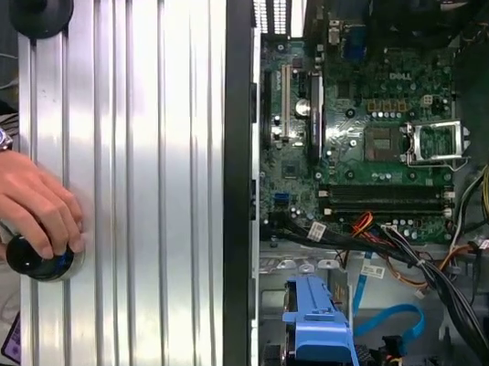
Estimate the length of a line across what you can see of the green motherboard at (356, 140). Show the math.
Actual size: about 21.6 cm
Edge pixels: (356, 218), (358, 25)
Apparent size = sqrt((358 - 356)^2 + (218 - 25)^2) = 193 px
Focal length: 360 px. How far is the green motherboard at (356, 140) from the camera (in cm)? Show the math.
Depth = focal length * actual size / apparent size = 360 * 21.6 / 193 = 40.3 cm
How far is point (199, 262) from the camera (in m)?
0.448
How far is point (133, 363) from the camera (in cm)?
44.9
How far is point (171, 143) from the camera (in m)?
0.451
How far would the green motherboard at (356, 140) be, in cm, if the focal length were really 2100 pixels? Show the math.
Depth = focal length * actual size / apparent size = 2100 * 21.6 / 193 = 235.0 cm
